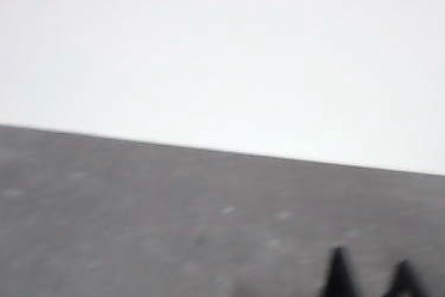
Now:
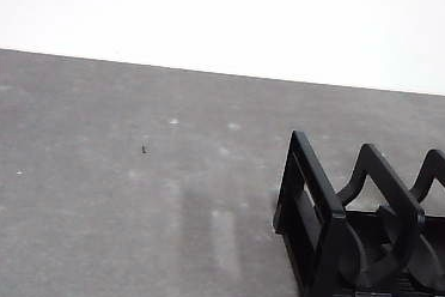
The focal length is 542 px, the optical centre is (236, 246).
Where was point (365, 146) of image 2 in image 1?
[401, 264]
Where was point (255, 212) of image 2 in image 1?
out of view
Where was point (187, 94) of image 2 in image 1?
[242, 180]
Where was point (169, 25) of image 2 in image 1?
[229, 114]
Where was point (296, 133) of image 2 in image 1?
[338, 247]
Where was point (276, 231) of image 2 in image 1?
out of view
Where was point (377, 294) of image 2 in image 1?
out of view
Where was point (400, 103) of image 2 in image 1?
out of view
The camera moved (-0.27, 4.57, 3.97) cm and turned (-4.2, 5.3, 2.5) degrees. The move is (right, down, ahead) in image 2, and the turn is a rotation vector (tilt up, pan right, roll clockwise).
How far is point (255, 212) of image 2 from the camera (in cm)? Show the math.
Same point in image 1: out of view, so can't triangulate
Depth ≈ 42.7 cm
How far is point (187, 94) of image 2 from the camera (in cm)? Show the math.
Same point in image 1: (242, 180)
Lens distortion: small
With the camera's turn undone = (242, 180) rotated by (4.2, -5.3, -2.5) degrees = (188, 140)
Parallax in y = 140 - 94 = 46 px
Pixels from centre = 140 - 246 = -106 px
Depth = (focal length * move down - pixels from centre * move ahead) / parallax = (542 * 4.57 - (-106) * 3.97) / 46 = (2476.94 - (-420.82)) / 46 = 2897.76 / 46 = 63.0 cm
